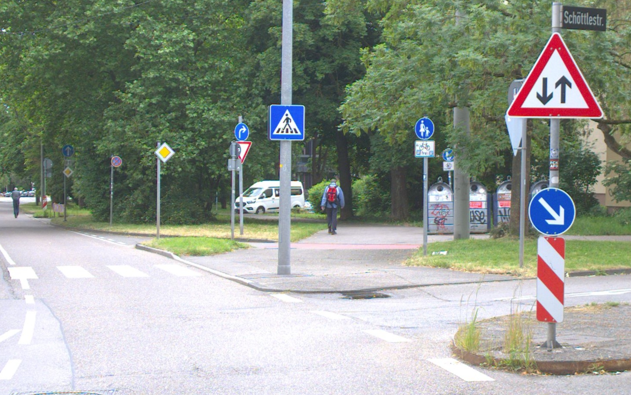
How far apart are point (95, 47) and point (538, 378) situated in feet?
170

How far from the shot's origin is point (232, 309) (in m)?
20.1

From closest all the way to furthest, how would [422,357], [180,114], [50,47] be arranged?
[422,357] → [180,114] → [50,47]

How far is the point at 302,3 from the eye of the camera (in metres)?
58.0

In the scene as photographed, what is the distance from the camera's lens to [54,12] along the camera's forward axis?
6274 centimetres

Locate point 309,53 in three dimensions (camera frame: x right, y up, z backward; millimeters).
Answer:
(-265, 6577, -68436)

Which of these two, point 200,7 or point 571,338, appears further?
point 200,7

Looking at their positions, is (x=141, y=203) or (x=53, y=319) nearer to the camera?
(x=53, y=319)

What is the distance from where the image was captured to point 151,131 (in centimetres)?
6042

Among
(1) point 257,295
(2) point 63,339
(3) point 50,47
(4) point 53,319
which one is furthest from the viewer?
(3) point 50,47

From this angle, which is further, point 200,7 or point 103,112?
point 103,112

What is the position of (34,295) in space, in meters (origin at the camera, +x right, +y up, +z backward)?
(-4.24, -1.47, -22.38)

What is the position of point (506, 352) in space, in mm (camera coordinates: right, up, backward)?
(1689, -1364, -13127)

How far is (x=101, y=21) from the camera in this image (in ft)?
197

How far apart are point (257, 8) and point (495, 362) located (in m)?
49.4

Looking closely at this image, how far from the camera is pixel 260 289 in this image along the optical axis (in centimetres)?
2353

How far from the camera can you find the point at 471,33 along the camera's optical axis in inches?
1198

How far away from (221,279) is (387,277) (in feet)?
9.84

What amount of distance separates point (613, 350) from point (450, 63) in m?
17.2

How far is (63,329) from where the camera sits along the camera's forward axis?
16718 mm

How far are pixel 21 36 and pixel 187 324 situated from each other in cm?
5475

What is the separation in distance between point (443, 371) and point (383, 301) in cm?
865

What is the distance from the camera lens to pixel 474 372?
12.7 meters
